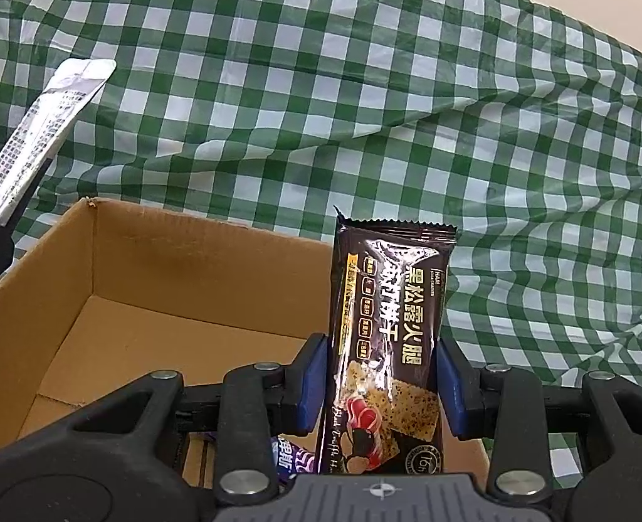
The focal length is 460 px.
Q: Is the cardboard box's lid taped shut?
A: No, the box is open.
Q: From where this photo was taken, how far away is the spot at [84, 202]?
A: 35.8 centimeters
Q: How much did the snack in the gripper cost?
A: I can't tell its price from the photo.
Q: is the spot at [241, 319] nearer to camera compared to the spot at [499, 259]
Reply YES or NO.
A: YES
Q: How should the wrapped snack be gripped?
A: Hold it gently by its sides so the contents don't get crushed.
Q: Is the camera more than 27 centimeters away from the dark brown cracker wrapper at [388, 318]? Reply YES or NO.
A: NO
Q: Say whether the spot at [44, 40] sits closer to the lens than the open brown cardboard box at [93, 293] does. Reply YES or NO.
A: NO
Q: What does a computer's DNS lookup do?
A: Turns domain names into IP addresses.
